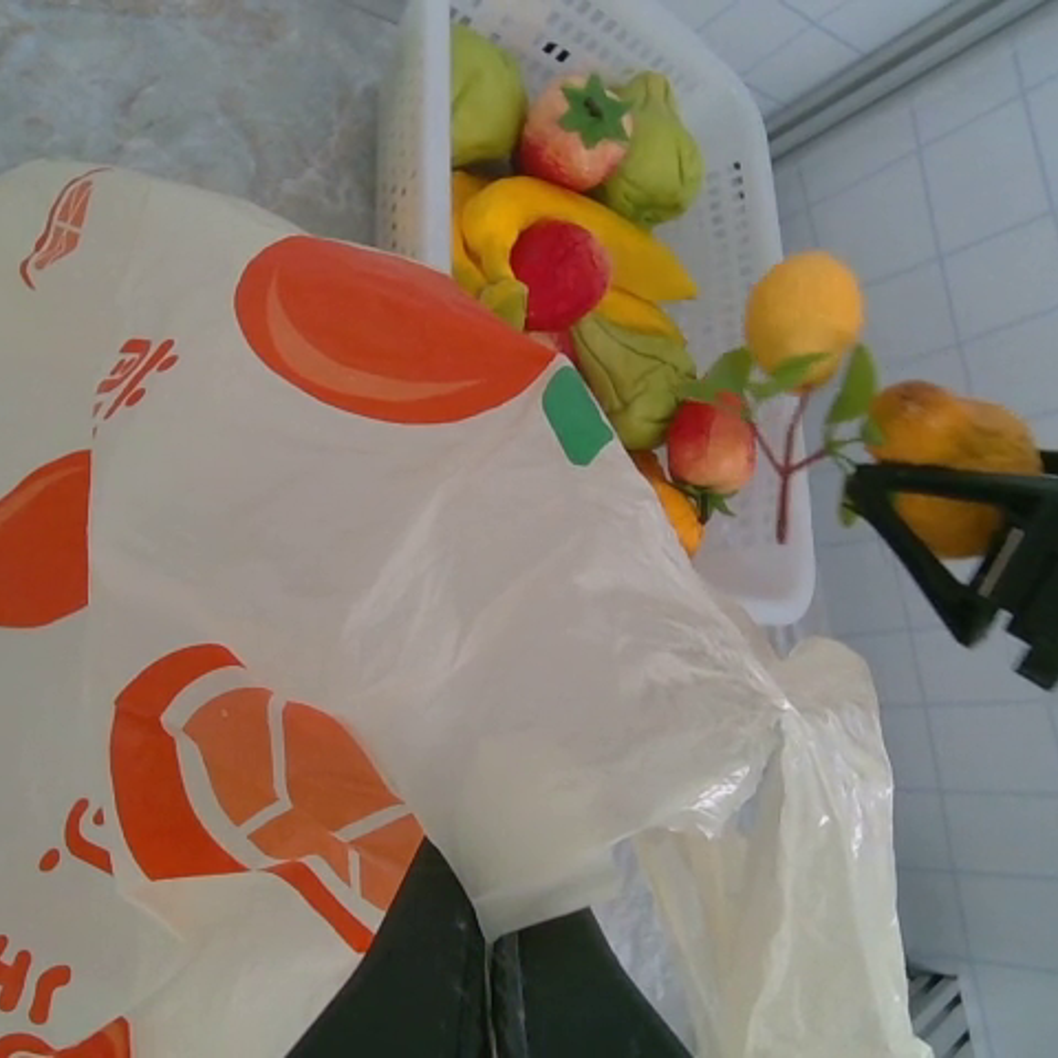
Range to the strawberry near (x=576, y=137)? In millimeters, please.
414 mm
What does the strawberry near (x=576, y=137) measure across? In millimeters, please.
51 mm
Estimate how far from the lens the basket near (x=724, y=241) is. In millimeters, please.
539 mm
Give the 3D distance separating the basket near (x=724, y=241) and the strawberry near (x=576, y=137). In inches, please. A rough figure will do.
6 in
